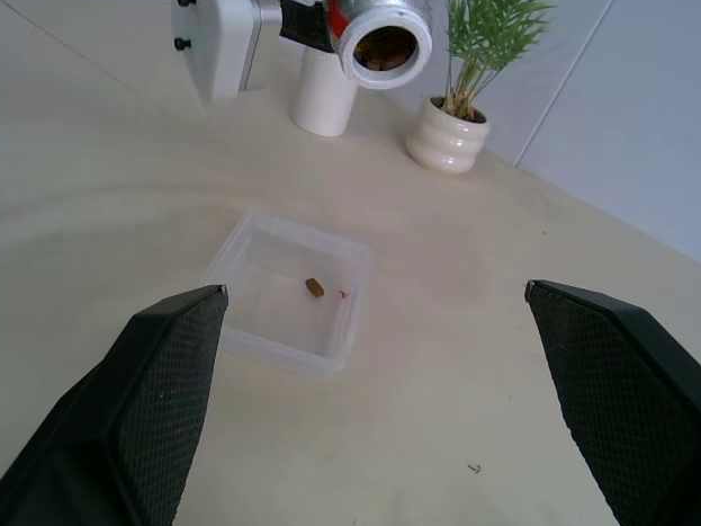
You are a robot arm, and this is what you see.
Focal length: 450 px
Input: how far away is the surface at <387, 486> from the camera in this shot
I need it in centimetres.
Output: 25cm.
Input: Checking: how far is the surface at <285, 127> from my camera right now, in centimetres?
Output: 56cm.
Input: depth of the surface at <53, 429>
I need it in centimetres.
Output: 6cm.
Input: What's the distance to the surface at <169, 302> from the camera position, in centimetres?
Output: 8cm.
